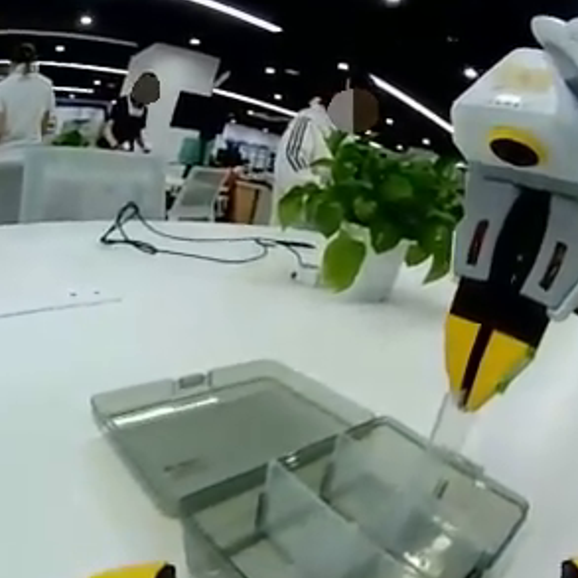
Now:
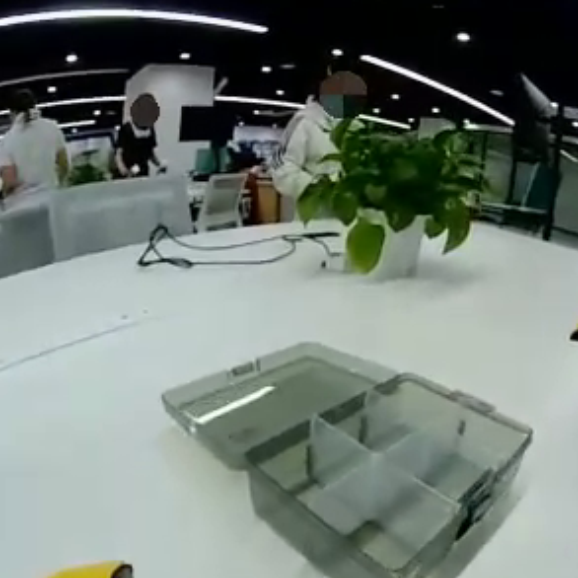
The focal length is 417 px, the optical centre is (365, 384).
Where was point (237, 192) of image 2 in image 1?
[216, 188]
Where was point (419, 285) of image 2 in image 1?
[393, 313]
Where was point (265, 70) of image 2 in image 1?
[268, 71]
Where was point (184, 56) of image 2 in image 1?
[194, 41]
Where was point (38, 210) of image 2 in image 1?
[14, 165]
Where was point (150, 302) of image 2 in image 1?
[104, 285]
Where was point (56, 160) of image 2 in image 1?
[43, 118]
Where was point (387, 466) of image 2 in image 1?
[364, 542]
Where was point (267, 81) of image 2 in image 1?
[267, 84]
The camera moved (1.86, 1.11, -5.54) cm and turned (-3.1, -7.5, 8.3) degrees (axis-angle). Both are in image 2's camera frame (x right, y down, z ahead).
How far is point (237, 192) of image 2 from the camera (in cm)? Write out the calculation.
Match in image 1: (216, 188)
Lens distortion: too large to triangulate
Estimated depth: about 275.7 cm
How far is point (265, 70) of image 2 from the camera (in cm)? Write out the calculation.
Match in image 1: (268, 71)
Lens distortion: too large to triangulate
Estimated depth: about 419.8 cm
